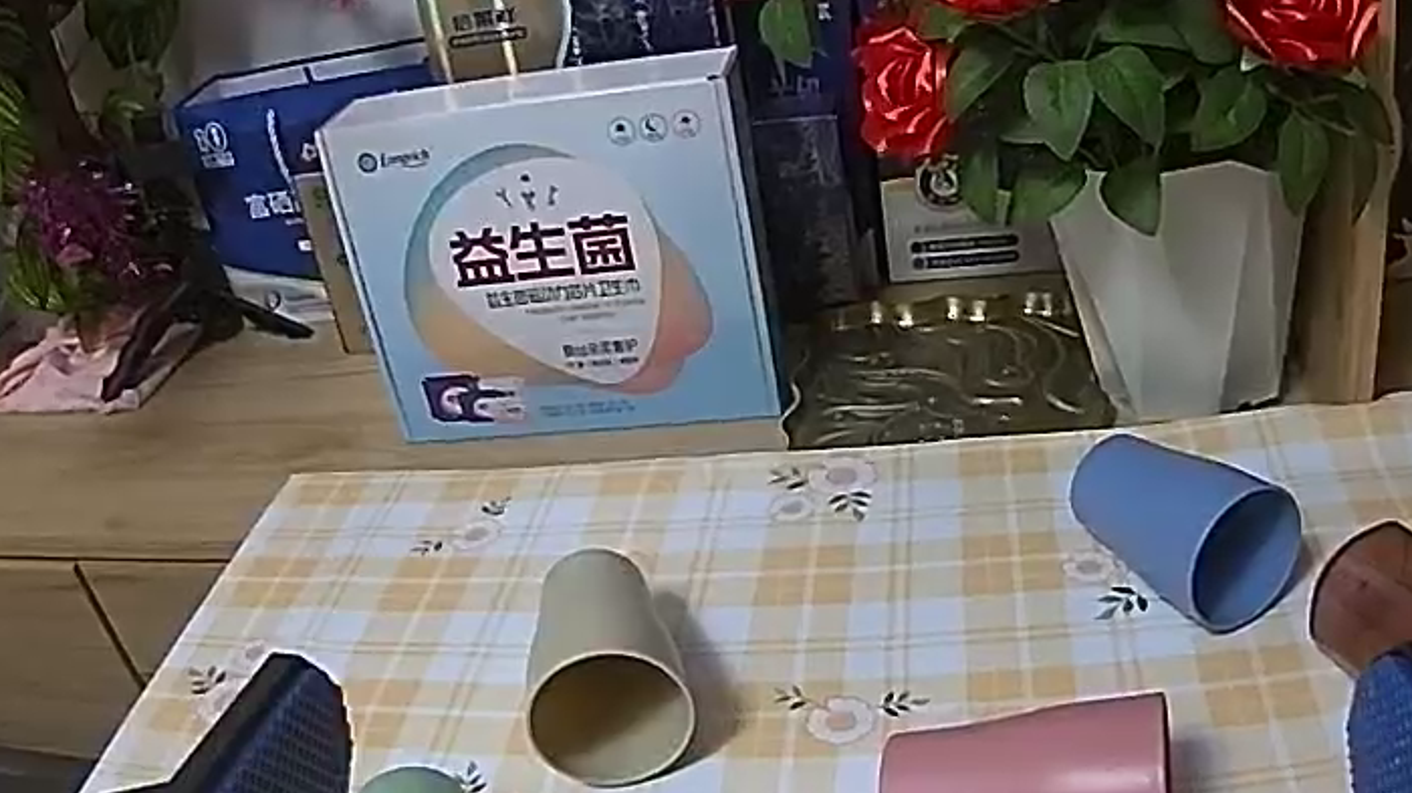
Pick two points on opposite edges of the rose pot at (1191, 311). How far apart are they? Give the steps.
Real size ≈ 12.8 cm
Edges: (1079, 310), (1294, 275)
Apparent size = √((1294 - 1079)² + (310 - 275)²) = 218 px
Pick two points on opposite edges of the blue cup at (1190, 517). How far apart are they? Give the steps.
Real size ≈ 6.5 cm
Edges: (1142, 580), (1229, 466)
Apparent size = √((1229 - 1142)² + (580 - 466)²) = 143 px
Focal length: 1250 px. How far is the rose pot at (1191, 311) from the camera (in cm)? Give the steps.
Depth = focal length × real size / apparent size = 1250 × 12.8 / 218 = 73.4 cm
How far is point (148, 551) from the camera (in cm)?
76.1
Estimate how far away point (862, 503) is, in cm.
67.1
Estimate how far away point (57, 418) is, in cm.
93.1
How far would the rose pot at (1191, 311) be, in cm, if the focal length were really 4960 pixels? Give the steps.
Depth = focal length × real size / apparent size = 4960 × 12.8 / 218 = 291.2 cm
